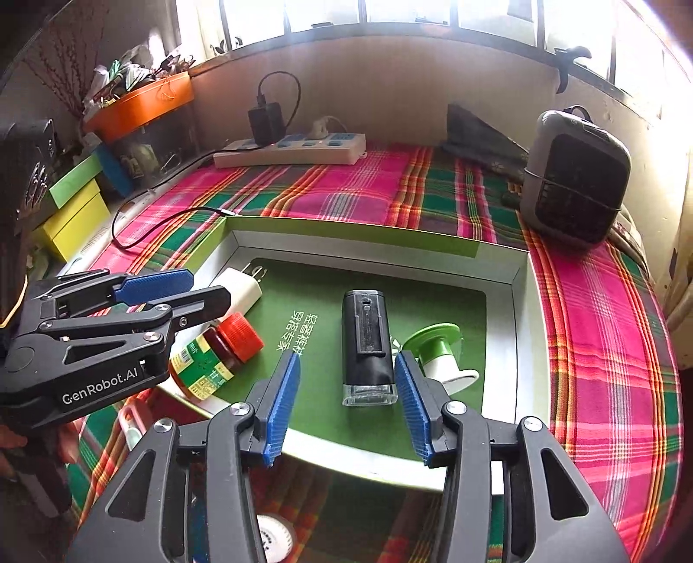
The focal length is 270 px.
Please estimate how far the surface at (225, 398) lies from the surface at (288, 507).
Answer: 7.5cm
how much farther is the surface at (194, 219) compared to the surface at (439, 255)
Answer: 11.0cm
Check whether the surface at (377, 260) lies at a greater depth than the surface at (174, 415).
Answer: yes
